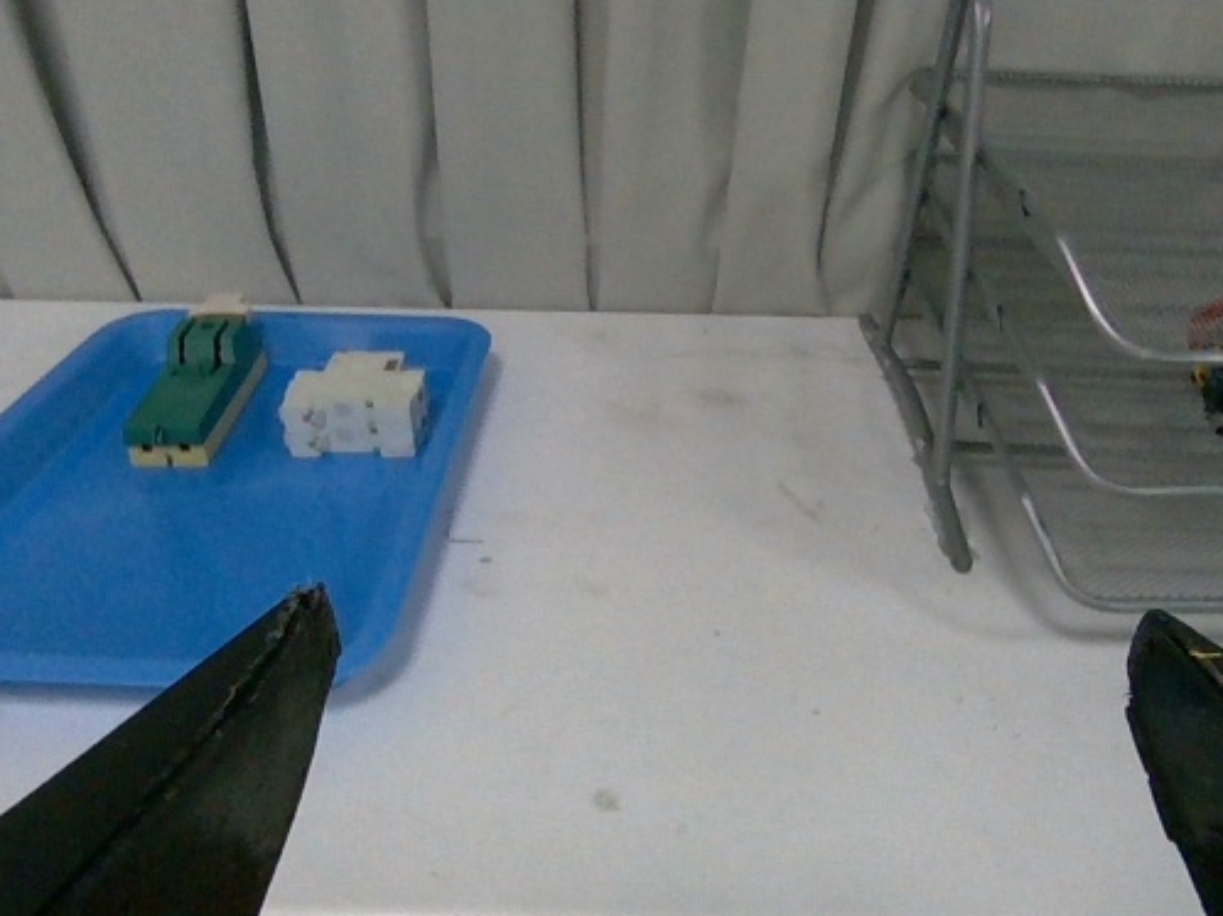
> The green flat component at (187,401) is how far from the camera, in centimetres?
About 58.2 centimetres.
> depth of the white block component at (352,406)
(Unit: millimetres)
Estimated at 567 millimetres.
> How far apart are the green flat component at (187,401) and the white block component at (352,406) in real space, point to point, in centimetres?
I get 10.4 centimetres.
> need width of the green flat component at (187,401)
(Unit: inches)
I'd say 2.1 inches.
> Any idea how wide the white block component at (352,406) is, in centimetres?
Best guess: 8.3 centimetres.
